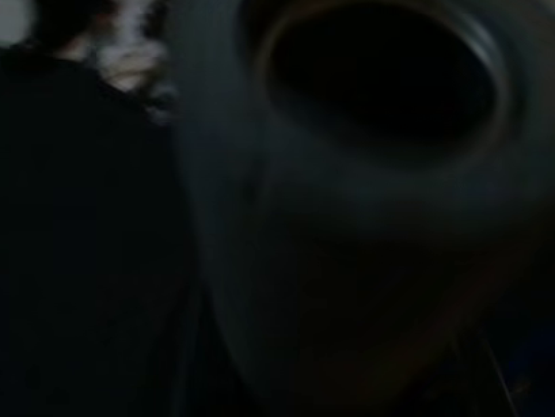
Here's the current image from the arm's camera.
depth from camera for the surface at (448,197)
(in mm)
Roughly 41 millimeters from the viewpoint.
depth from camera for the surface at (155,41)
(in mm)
Roughly 850 millimeters from the viewpoint.
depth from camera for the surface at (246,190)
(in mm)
Roughly 43 millimeters from the viewpoint.
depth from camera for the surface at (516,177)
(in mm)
Roughly 42 millimeters from the viewpoint.
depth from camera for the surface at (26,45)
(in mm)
Roughly 956 millimeters from the viewpoint.
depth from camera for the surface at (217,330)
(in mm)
Roughly 64 millimeters from the viewpoint.
